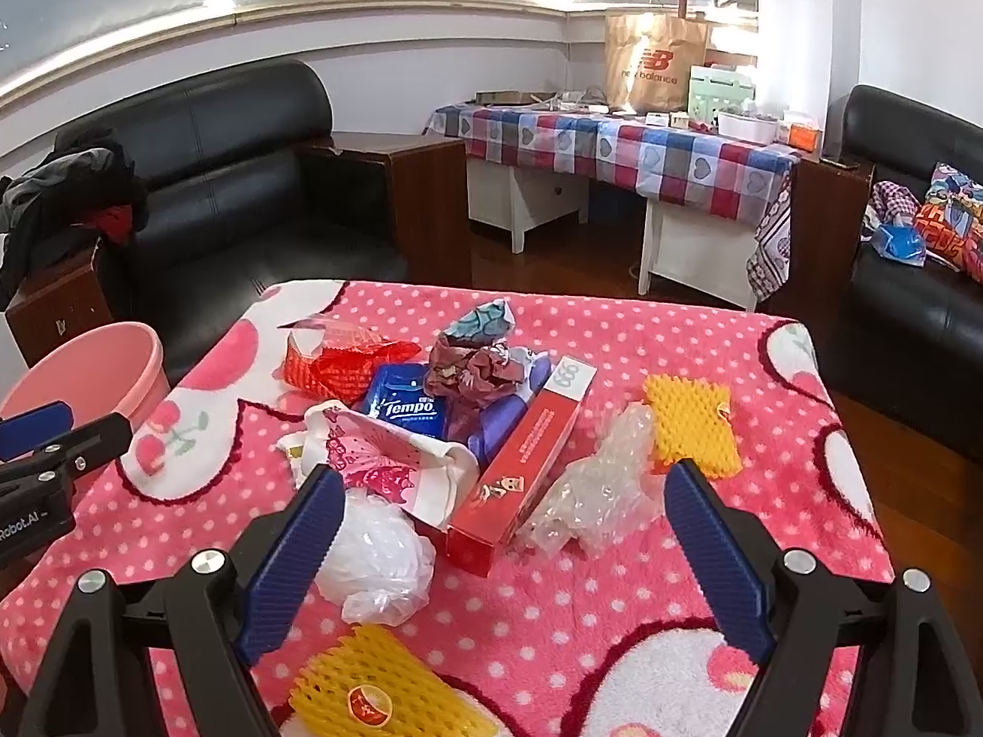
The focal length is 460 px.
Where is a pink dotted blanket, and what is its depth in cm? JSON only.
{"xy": [613, 687], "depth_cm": 15.4}
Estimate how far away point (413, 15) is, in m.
1.324
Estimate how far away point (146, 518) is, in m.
0.214
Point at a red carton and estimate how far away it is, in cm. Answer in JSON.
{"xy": [500, 504], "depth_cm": 20.0}
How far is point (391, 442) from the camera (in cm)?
22.0
